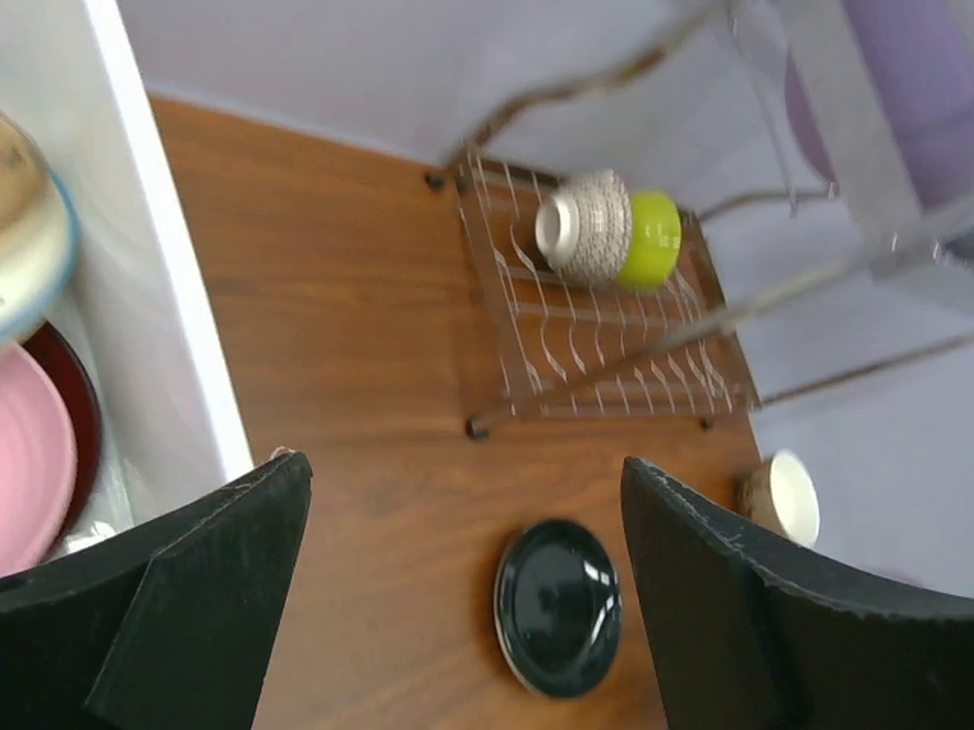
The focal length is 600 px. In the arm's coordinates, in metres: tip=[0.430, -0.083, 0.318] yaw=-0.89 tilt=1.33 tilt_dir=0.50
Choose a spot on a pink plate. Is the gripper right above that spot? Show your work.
Pink plate: at (38, 455)
Where the gripper would land: (196, 572)
Offset right in the picture ≈ -0.095 m
Offset up in the picture ≈ 0.043 m
Picture right, in the arm's axes = (cos(yaw), sin(yaw)) = (cos(-0.89), sin(-0.89)) = (0.629, -0.777)
Picture up, in the arm's axes = (-sin(yaw), cos(yaw)) = (0.777, 0.629)
Move = offset right · picture right + offset up · picture up = -0.095 · (0.629, -0.777) + 0.043 · (0.777, 0.629) = (-0.026, 0.101) m
Goal = tip + move = (0.430, -0.083) + (-0.026, 0.101) = (0.404, 0.018) m
Distance to move = √((-0.026)² + 0.101²) = 0.104 m
Lined up (within 0.02 m)? 0.104 ≥ 0.02, so no
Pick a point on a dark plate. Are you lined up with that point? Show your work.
Dark plate: at (556, 589)
Where the gripper would land: (196, 572)
Offset right in the picture ≈ 0.294 m
Offset up in the picture ≈ 0.002 m
Picture right, in the arm's axes = (cos(yaw), sin(yaw)) = (cos(-0.89), sin(-0.89)) = (0.629, -0.777)
Picture up, in the arm's axes = (-sin(yaw), cos(yaw)) = (0.777, 0.629)
Move = offset right · picture right + offset up · picture up = 0.294 · (0.629, -0.777) + 0.002 · (0.777, 0.629) = (0.186, -0.227) m
Goal = tip + move = (0.430, -0.083) + (0.186, -0.227) = (0.616, -0.310) m
Distance to move = √(0.186² + (-0.227)²) = 0.293 m
Lined up (within 0.02 m)? 0.293 ≥ 0.02, so no
